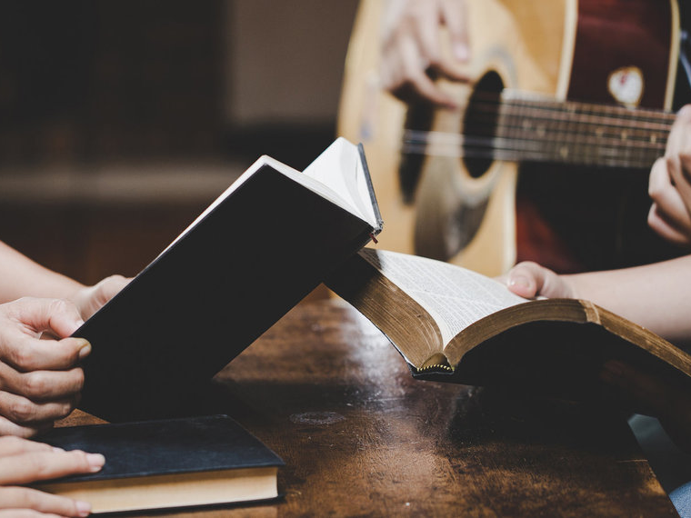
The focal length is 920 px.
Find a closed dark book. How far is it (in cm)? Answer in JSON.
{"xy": [227, 277], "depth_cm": 52.1}
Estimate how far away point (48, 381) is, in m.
0.51
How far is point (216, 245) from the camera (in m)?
0.50
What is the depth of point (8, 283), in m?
0.73
